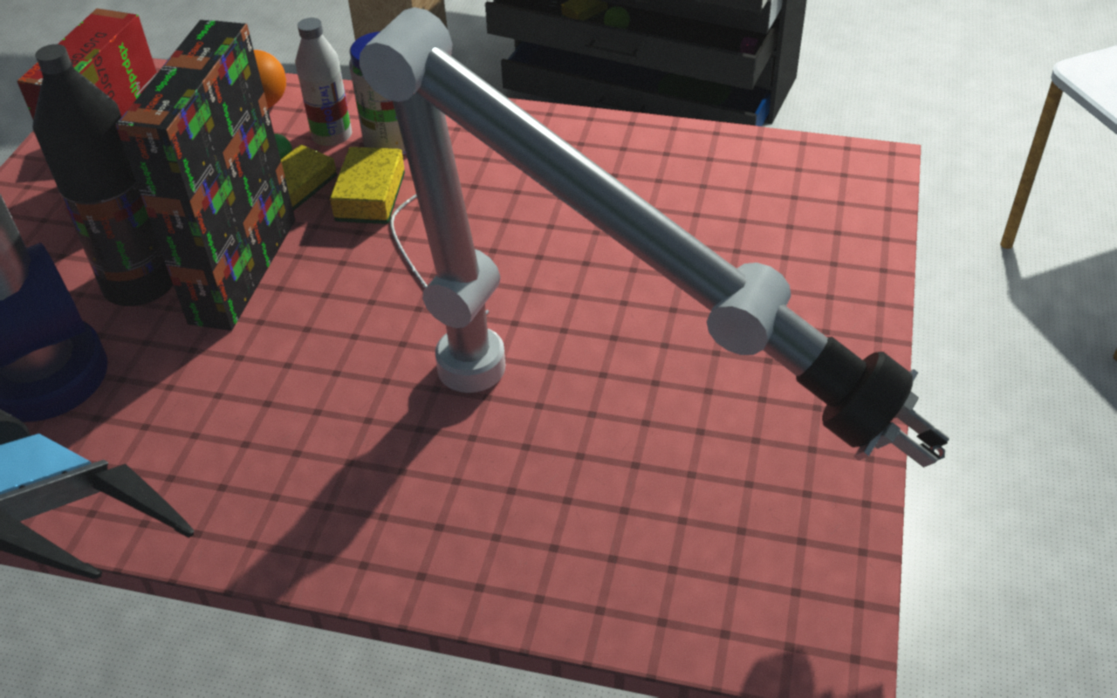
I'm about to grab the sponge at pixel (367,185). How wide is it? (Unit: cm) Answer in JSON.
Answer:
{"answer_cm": 8}
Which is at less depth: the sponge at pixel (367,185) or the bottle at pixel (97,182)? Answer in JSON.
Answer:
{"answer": "bottle"}
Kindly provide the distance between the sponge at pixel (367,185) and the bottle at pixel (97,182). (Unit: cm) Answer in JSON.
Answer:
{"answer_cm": 33}
